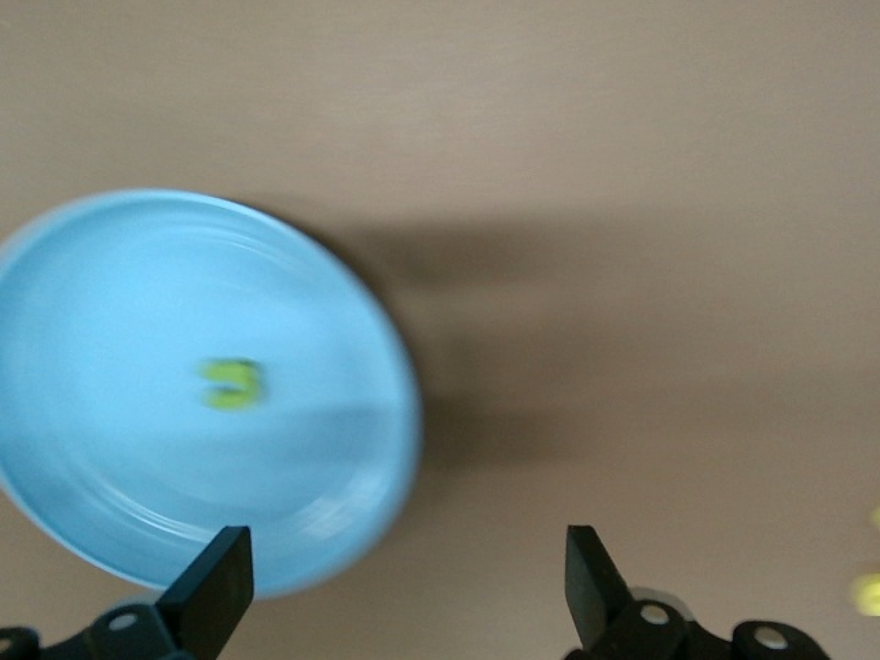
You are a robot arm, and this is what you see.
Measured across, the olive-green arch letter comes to 2.4 centimeters.
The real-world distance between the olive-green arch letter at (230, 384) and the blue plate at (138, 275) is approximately 6.3 centimeters.
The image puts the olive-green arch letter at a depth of 25.1 centimeters.
